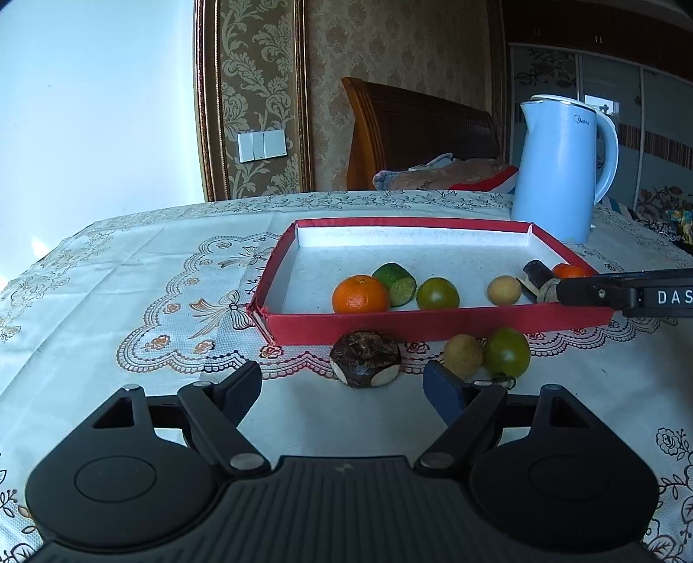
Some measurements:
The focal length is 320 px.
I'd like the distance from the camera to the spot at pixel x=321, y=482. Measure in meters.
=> 0.052
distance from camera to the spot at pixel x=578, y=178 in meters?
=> 0.383
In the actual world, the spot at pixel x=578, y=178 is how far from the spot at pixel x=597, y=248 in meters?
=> 0.118
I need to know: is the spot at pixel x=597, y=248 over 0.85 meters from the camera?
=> no
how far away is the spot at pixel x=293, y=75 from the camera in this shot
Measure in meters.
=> 0.912
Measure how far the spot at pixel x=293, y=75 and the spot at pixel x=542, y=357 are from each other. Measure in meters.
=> 1.089
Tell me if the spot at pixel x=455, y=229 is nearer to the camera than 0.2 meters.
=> no
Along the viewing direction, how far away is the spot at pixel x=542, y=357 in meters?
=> 0.207
